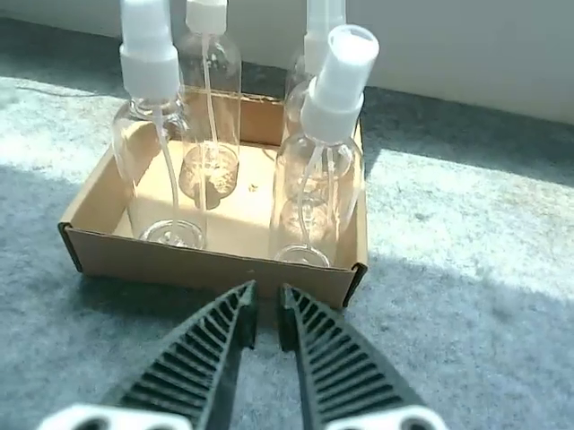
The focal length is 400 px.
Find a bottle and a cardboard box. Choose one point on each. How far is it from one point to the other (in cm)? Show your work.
Bottle: at (317, 178), depth ≈ 17.9 cm
Cardboard box: at (102, 246), depth ≈ 20.1 cm
Offset in the image plane ≈ 11.0 cm
Depth offset = 20.1 − 17.9 = 2.2 cm
Distance = √(offset in the image plane² + depth offset²) = √(11.0² + 2.2²) = 11.2 cm
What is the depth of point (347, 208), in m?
0.193
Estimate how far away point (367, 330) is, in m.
0.220
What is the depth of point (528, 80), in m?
0.399
